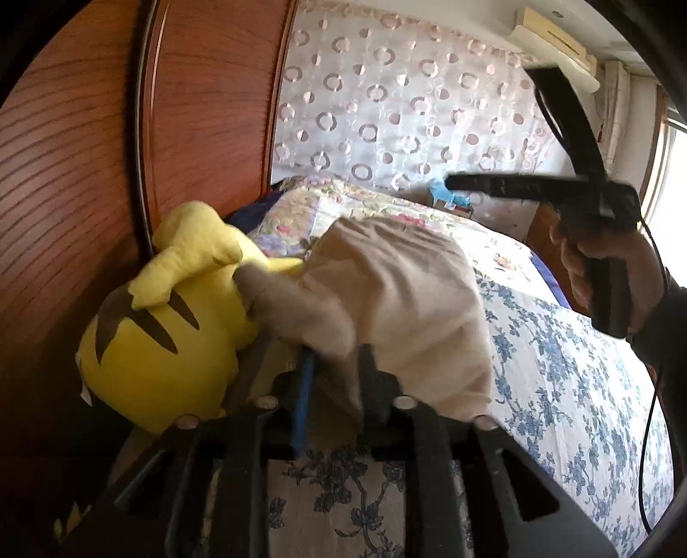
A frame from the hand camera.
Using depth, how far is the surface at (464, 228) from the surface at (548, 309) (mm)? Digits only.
1030
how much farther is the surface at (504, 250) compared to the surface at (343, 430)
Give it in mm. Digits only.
976
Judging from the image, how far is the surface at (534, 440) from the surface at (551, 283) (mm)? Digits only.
1254
